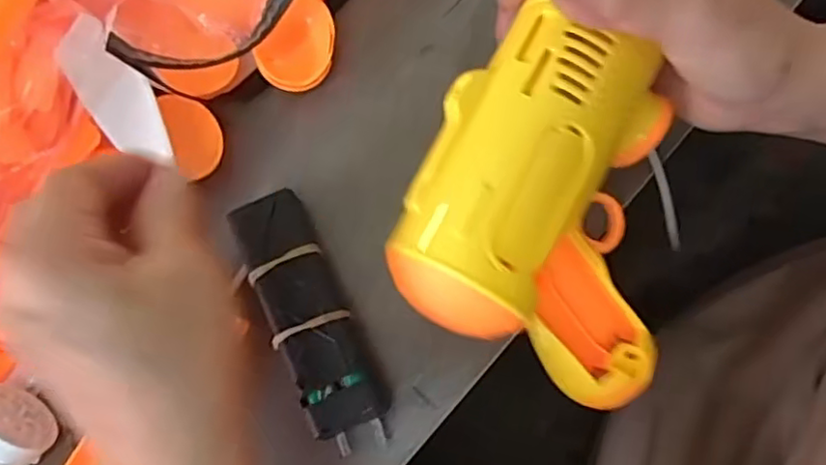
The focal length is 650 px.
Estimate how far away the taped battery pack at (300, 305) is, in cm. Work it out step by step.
Endpoints: (269, 193), (386, 438)
Real size ~ 11.9 cm
Size in the image = sqrt((386 - 269)**2 + (438 - 193)**2) = 272 px
Depth = focal length * real size / size in the image = 650 * 11.9 / 272 = 28.4 cm
